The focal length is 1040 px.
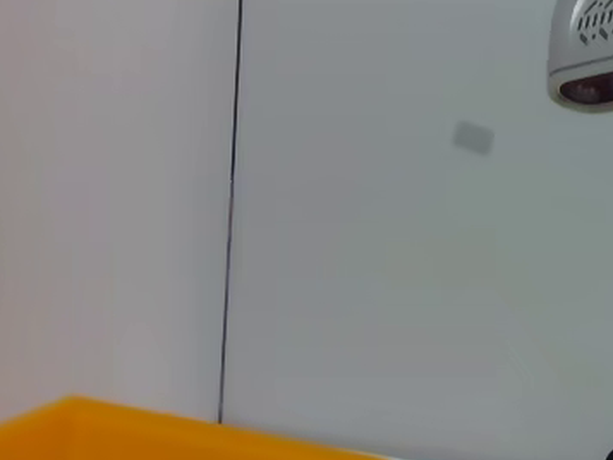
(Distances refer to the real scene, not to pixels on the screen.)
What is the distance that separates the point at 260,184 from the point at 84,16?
0.251 m

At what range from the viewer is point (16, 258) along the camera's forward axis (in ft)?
1.958

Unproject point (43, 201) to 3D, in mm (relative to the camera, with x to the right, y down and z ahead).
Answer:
(-151, -16, 616)

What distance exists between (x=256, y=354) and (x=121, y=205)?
0.224 m

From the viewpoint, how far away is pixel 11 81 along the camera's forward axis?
1.892 feet

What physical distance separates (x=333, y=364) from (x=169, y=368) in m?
0.137

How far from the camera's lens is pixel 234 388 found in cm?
87.7

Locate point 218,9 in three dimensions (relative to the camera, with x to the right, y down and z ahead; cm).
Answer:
(-6.6, -16.7, 80.5)

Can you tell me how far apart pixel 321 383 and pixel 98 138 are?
11.76 inches

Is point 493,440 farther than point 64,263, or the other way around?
point 493,440

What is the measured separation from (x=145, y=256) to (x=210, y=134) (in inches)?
4.97

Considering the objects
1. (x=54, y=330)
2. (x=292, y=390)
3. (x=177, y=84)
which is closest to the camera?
(x=54, y=330)

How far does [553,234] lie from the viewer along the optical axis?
784mm

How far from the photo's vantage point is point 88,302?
67.2 centimetres

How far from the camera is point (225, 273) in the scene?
0.867 meters

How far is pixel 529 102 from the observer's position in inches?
30.66

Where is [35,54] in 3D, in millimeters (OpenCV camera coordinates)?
(-149, -97, 594)

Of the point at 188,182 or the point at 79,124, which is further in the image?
the point at 188,182

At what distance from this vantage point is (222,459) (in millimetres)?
517

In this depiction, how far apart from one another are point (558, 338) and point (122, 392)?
32.7 centimetres

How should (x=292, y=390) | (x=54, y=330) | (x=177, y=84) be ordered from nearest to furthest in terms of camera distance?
1. (x=54, y=330)
2. (x=177, y=84)
3. (x=292, y=390)

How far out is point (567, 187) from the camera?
0.777 metres

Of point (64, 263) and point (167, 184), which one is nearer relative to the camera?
point (64, 263)
